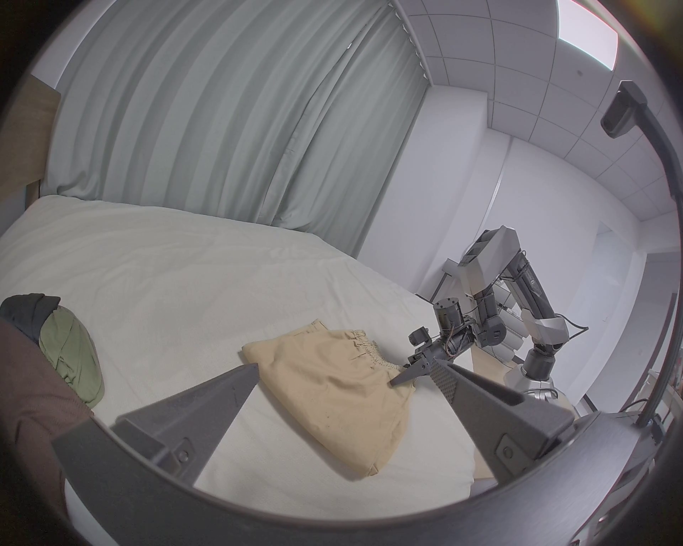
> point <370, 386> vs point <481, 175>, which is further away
Point <481, 175>.
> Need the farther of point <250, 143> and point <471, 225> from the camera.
Point <471, 225>.
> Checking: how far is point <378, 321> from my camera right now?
58.3 cm.
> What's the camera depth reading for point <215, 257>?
51.6 cm.
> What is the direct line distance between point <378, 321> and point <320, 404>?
39.6 cm.
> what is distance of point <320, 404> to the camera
21.7 cm.
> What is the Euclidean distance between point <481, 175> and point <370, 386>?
307.1 cm.
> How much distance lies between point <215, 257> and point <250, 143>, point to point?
84.7 cm.
